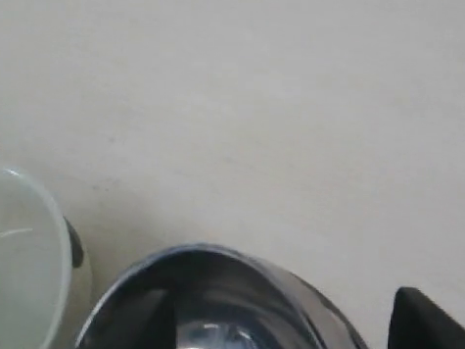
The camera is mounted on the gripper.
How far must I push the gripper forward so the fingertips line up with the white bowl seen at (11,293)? 142 mm
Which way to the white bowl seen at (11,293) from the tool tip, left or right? left
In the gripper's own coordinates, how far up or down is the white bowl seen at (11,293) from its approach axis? down 79 mm
